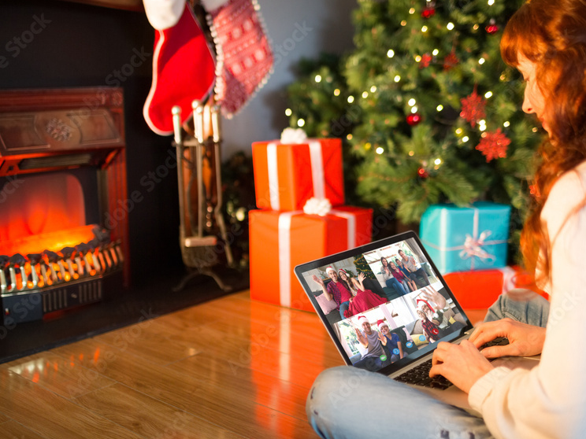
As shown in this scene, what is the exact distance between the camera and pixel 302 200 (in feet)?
9.39

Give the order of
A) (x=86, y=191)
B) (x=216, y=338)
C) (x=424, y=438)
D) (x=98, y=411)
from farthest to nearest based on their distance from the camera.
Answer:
1. (x=86, y=191)
2. (x=216, y=338)
3. (x=98, y=411)
4. (x=424, y=438)

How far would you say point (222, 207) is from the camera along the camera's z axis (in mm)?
3291

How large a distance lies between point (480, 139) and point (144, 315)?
1.59m

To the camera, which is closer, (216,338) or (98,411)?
(98,411)

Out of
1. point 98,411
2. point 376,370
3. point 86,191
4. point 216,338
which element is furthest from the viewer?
point 86,191

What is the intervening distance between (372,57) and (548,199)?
230 cm

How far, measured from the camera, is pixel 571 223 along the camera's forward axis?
790 mm

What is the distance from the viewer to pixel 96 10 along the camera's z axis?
2.88 metres

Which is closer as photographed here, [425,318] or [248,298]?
[425,318]

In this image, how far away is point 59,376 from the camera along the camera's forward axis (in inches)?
83.8

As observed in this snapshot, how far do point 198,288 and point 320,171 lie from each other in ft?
2.55

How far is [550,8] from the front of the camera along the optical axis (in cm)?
91

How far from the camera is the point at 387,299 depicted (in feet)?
4.75

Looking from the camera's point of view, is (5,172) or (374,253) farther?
(5,172)

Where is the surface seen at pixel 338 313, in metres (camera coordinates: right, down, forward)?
(0.09, 0.19, 1.36)

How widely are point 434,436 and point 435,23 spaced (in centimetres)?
214

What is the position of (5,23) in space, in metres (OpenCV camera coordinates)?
(-1.10, -0.76, 2.61)

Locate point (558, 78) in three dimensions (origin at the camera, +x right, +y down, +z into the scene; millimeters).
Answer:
(359, -191, 893)

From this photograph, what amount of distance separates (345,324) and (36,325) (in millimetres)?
1633

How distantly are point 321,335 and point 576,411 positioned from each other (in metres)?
1.74

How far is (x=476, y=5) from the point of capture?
271 centimetres

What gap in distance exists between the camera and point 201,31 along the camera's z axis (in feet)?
9.67
